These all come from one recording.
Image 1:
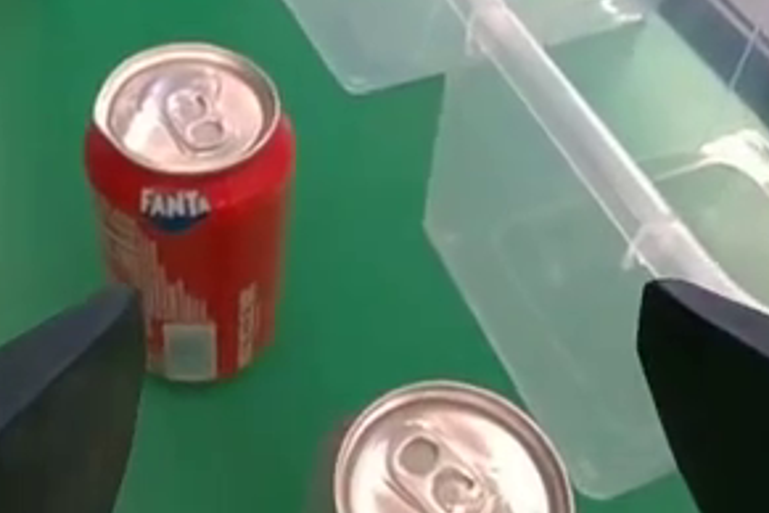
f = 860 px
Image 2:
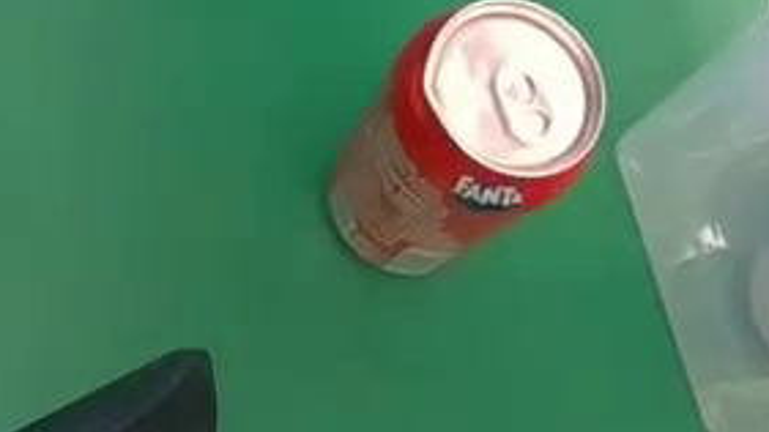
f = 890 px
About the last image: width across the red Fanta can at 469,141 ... 5.9 centimetres
